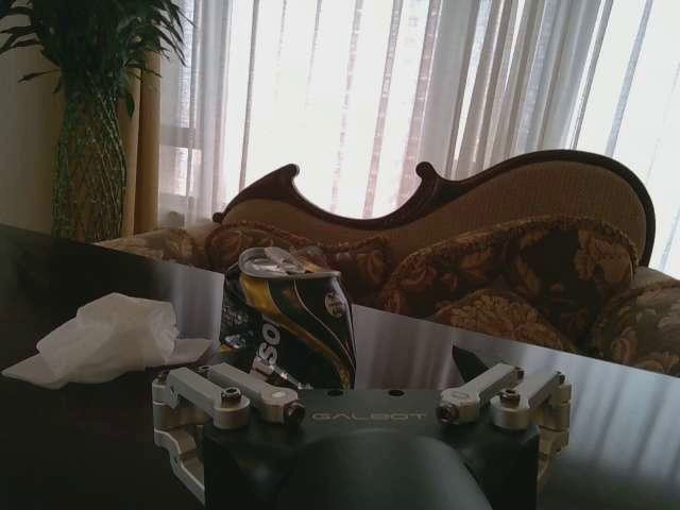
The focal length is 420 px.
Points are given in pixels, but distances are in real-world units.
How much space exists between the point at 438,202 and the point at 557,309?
1.898 feet

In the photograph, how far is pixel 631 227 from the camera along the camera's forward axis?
4.444 feet

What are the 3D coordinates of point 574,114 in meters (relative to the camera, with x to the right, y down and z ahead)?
(1.111, -0.667, 1.916)

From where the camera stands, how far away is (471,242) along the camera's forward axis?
1340mm

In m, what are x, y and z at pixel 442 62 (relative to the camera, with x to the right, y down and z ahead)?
(0.523, -0.953, 2.015)

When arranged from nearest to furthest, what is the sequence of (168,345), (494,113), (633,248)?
(168,345), (633,248), (494,113)

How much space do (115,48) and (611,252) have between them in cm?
200.3

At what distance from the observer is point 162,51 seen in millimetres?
1999

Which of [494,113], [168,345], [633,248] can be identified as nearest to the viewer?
[168,345]

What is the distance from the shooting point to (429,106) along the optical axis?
81.39 inches

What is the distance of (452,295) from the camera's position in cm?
130.1

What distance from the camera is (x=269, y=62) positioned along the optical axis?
2.252 m

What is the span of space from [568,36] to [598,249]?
1222 millimetres

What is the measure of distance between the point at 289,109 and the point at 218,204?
27.62 inches

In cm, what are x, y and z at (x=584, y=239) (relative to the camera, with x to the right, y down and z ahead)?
(73.0, -5.3, 120.8)

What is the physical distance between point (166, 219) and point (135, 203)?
0.672ft

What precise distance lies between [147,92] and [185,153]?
1.283 feet

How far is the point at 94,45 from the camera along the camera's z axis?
1.691 m

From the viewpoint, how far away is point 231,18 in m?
2.271

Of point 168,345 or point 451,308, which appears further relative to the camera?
point 451,308

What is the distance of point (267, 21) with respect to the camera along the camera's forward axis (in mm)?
2212

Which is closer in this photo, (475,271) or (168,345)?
(168,345)
